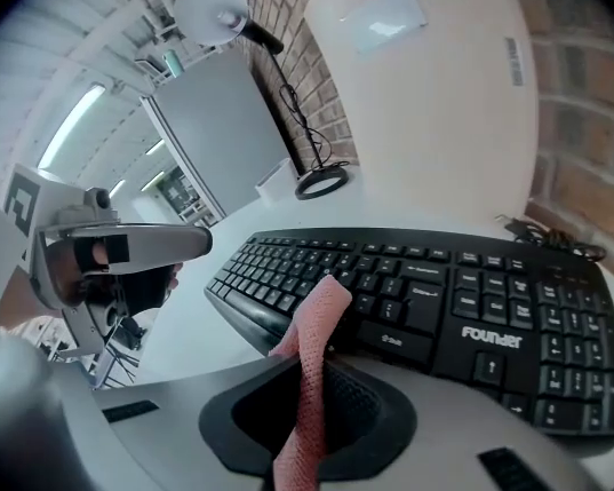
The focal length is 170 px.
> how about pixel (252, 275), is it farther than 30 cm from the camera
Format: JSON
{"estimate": false}
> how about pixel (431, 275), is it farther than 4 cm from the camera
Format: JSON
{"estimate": true}
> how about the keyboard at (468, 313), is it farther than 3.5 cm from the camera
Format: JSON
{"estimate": true}
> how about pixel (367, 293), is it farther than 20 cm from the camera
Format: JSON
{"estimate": false}
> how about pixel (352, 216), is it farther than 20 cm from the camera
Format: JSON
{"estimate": true}
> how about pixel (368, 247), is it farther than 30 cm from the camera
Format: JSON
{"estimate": false}
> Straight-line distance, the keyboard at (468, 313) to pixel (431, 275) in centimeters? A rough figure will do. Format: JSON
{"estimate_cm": 4}
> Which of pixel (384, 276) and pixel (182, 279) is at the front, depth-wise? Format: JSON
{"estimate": "pixel (384, 276)"}
